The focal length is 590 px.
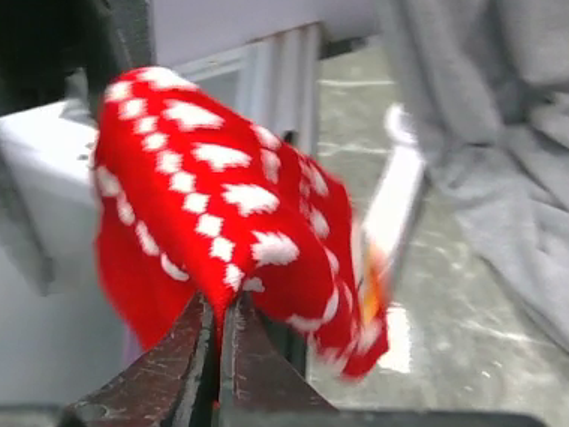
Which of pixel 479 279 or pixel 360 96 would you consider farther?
pixel 360 96

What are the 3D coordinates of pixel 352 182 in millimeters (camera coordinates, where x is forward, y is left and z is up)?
(542, -61, 28)

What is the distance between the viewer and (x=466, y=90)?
0.42 m

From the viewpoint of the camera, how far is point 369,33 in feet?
2.18

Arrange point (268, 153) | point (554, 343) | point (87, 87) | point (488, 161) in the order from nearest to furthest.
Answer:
point (268, 153) → point (87, 87) → point (554, 343) → point (488, 161)

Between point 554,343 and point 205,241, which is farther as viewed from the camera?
point 554,343

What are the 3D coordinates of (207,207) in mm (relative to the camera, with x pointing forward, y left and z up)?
(134, 18, 1)

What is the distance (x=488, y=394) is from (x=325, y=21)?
0.44 m

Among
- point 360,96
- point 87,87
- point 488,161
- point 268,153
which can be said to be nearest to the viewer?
point 268,153

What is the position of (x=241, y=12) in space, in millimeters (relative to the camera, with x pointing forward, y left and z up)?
(660, 48, 224)

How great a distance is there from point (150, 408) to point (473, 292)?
0.41 metres

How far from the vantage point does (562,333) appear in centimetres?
37.8

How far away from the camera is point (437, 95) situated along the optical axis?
431mm

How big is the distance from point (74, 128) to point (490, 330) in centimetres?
33.9

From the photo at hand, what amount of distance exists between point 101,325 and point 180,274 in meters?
0.46

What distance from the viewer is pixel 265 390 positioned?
83mm

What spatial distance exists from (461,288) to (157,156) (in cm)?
35.9

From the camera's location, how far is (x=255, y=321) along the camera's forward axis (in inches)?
4.64

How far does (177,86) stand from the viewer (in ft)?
0.51

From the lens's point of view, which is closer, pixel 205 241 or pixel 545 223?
pixel 205 241

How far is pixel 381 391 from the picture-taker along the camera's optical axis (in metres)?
0.44

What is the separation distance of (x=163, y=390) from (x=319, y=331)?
0.275 feet

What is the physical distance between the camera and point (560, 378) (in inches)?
15.61
